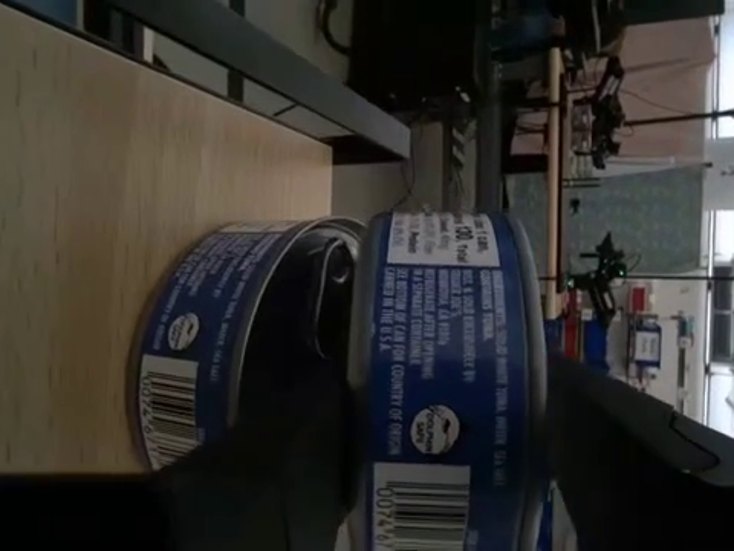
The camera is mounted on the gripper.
Would you need to slide right to line up with the board located at (43, 230)? No
